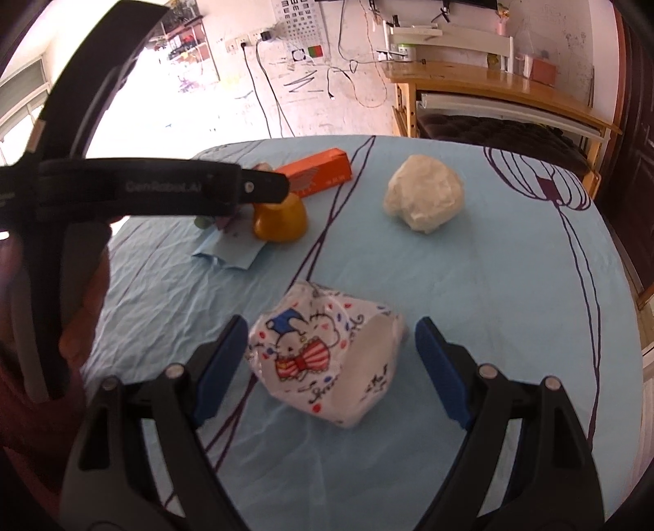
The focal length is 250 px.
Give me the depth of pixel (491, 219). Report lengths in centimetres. 16.4 centimetres, roughly.
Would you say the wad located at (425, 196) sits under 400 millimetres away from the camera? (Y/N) Y
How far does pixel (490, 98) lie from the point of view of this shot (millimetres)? The camera is 613 millimetres from pixel (490, 98).
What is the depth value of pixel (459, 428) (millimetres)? Depth: 84 millimetres.
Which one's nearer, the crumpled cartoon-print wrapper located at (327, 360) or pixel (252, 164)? It's the crumpled cartoon-print wrapper located at (327, 360).
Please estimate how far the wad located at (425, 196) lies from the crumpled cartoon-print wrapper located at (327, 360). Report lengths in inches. It comes to 4.5 inches.
